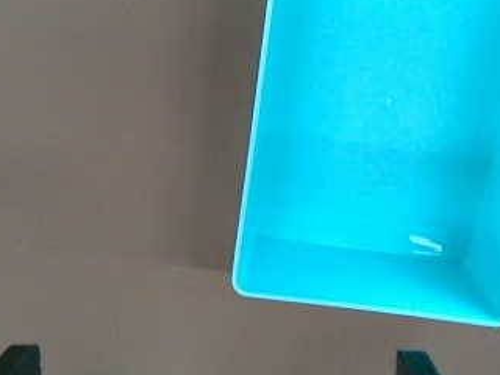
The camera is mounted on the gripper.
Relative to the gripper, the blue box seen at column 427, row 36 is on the right.
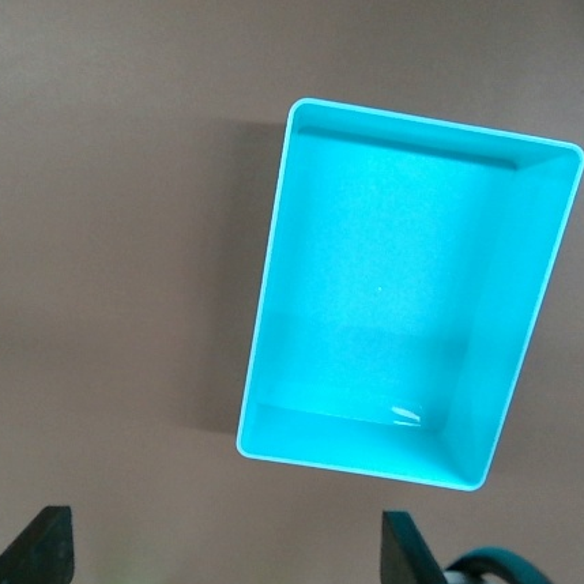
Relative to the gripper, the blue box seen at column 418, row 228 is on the right.
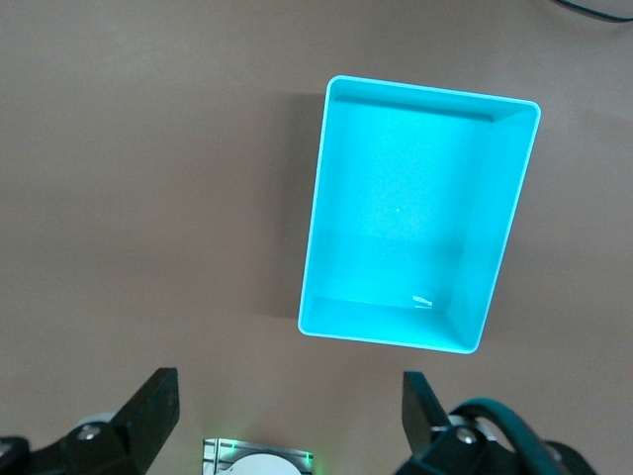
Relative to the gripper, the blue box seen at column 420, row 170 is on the right.
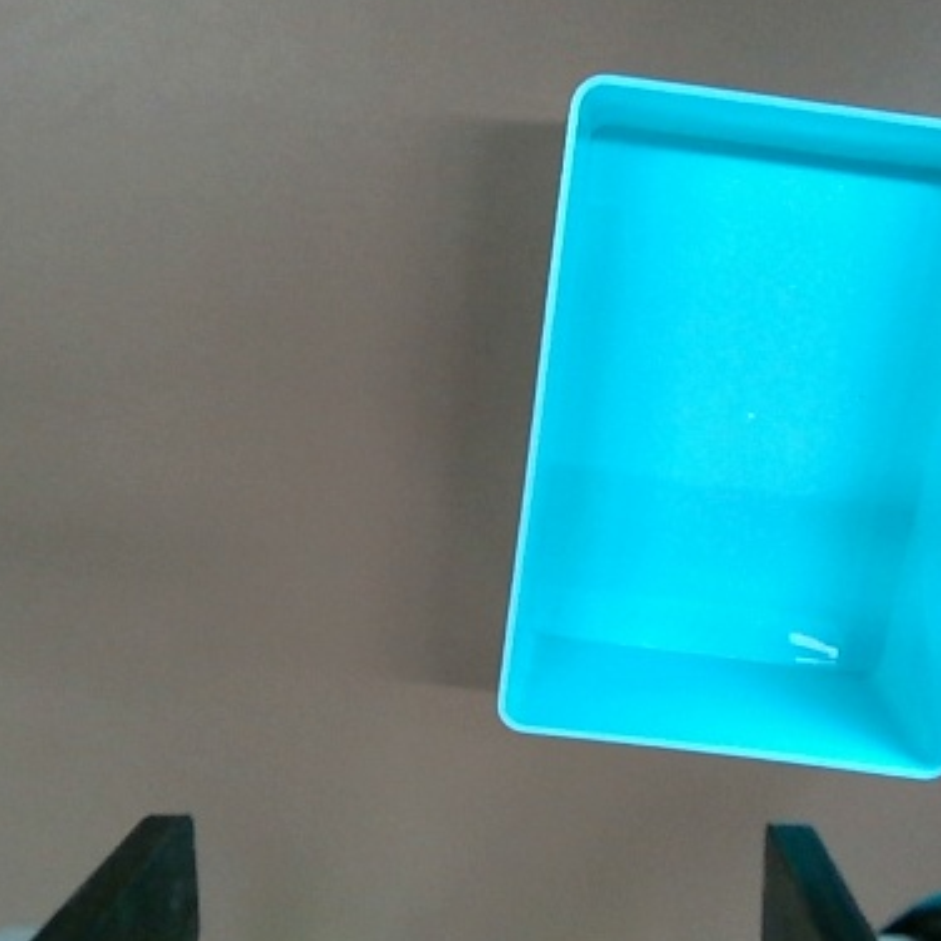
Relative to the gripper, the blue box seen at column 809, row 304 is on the right.
